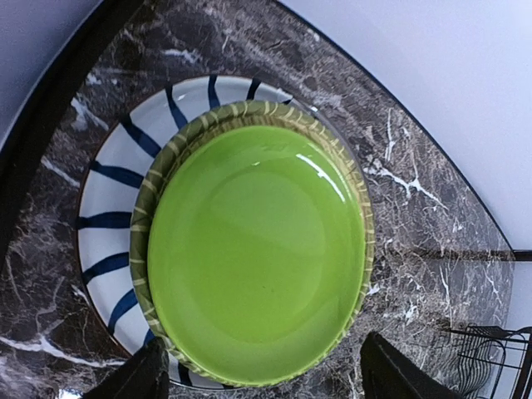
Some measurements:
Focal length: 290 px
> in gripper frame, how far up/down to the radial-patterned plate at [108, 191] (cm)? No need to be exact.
Shift 4 cm up.
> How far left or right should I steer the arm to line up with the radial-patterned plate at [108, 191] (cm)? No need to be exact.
About 8 cm left, I think.
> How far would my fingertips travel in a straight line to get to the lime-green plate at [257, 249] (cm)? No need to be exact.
The gap is 7 cm.
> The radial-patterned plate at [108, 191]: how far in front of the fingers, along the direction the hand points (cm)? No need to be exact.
Close to 6 cm.
